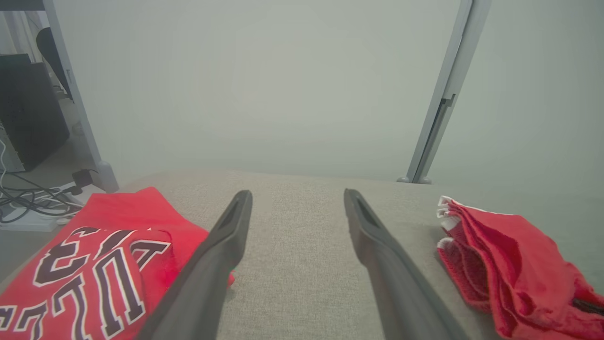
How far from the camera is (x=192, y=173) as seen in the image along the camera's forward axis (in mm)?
446

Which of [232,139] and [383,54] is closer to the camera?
[383,54]

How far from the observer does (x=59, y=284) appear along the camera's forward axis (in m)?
0.169

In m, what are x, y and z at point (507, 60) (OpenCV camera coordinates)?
(0.536, -0.312, 0.575)

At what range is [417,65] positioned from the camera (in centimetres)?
58.8

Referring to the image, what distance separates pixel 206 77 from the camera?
0.594 metres

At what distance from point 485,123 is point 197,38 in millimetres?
813

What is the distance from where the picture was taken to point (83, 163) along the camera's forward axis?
48.49 inches

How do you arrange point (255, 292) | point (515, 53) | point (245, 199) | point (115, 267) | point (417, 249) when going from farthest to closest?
point (515, 53) > point (417, 249) > point (255, 292) > point (115, 267) > point (245, 199)

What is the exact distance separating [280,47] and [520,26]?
1.954ft

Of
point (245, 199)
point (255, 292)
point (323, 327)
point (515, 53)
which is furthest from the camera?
point (515, 53)

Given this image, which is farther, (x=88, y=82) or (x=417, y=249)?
(x=88, y=82)

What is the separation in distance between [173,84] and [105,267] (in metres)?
0.567

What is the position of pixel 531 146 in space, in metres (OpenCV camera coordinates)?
(0.710, -0.105, 0.685)

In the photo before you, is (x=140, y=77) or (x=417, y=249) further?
(x=140, y=77)

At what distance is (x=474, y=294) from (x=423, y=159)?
592mm

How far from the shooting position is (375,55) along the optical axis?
57.7 cm

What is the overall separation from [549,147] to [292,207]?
0.872 m

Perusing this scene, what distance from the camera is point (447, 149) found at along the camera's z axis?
70.7 cm

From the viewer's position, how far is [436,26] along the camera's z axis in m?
0.544

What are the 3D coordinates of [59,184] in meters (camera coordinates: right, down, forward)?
(-1.138, 0.022, 1.046)

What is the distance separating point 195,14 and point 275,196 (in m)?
0.485

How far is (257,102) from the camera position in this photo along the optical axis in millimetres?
628
